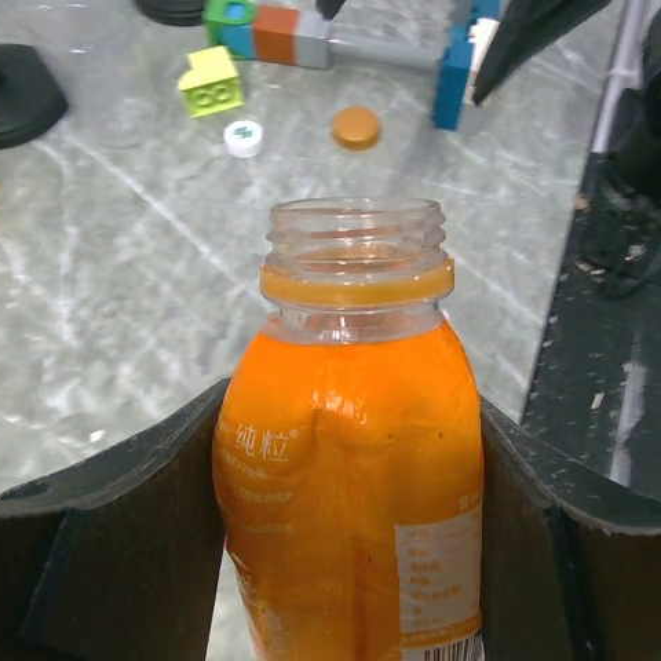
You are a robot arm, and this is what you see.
Q1. Moving the yellow-green block at (210, 88) the greatest distance sideways to touch a side border, which border, left or right, would it touch?
A1. right

Q2. Would pushing the stubby orange plastic bottle at (347, 460) to the right, as seen from the camera, move it toward the yellow-green block at (210, 88)?
A2. no

Q3. If you convert top-origin pixel y to y-up coordinates using y' = height - y, which has the larger y', the yellow-green block at (210, 88) or the stubby orange plastic bottle at (347, 460)?
A3. the yellow-green block

